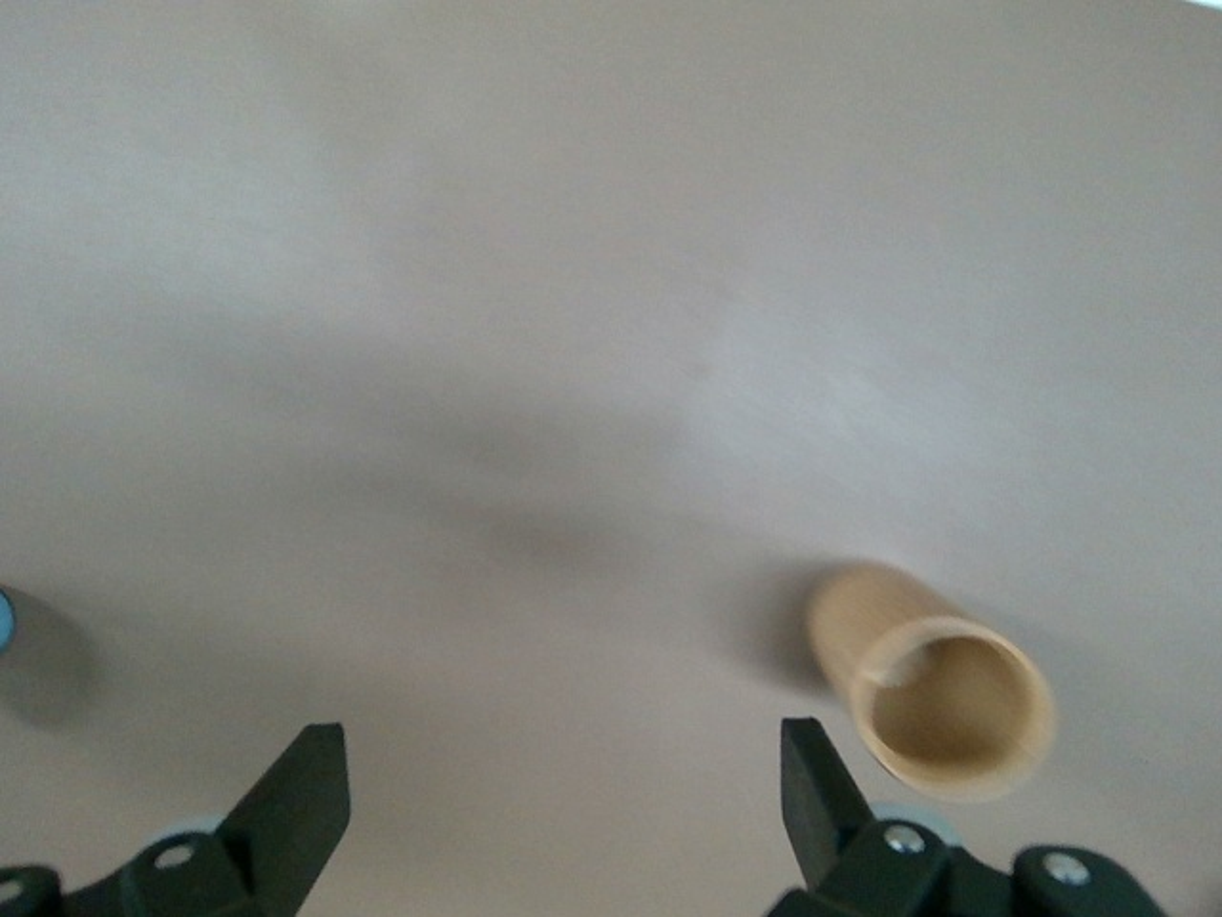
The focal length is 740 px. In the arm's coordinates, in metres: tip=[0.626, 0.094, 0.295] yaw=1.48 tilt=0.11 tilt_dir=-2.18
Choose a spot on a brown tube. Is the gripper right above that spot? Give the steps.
Brown tube: pixel (948, 702)
Where the gripper would land: (638, 528)
Offset right in the image ≈ 0.167 m
Offset up in the image ≈ -0.084 m
Image right, in the arm's axes = (cos(yaw), sin(yaw)) = (cos(1.48), sin(1.48)) = (0.091, 0.996)
Image up, in the arm's axes = (-sin(yaw), cos(yaw)) = (-0.996, 0.091)
Move = offset right × image right + offset up × image up = 0.167 × (0.091, 0.996) + (-0.084) × (-0.996, 0.091) = (0.099, 0.159) m
New position = tip + move = (0.626, 0.094) + (0.099, 0.159) = (0.725, 0.253) m
Length of the move = √(0.099² + 0.159²) = 0.187 m
Lined up (within 0.02 m)? 0.187 ≥ 0.02, so no
